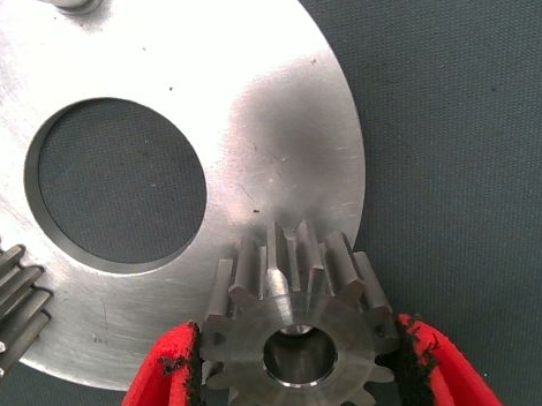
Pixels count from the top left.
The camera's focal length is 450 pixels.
The depth of the planetary gear at column 295, row 341 is 9.8 cm.
Of the surface at column 118, row 378 and the carrier disc at column 266, row 95, the more distant from the viewpoint is the surface at column 118, row 378.
The range from the camera to the surface at column 520, row 44 is 11.9 cm.
The surface at column 453, row 383 lies at roughly 7.5 cm from the camera.
From the lens, the surface at column 360, row 15 is about 11.5 cm away.
Of the surface at column 506, row 308 and the surface at column 38, row 126, the camera is farther from the surface at column 506, row 308.
In camera coordinates, the surface at column 465, row 200 has a depth of 13.0 cm.
The segment joining the planetary gear at column 295, row 341 and the carrier disc at column 266, row 95 has a length of 6.1 cm.
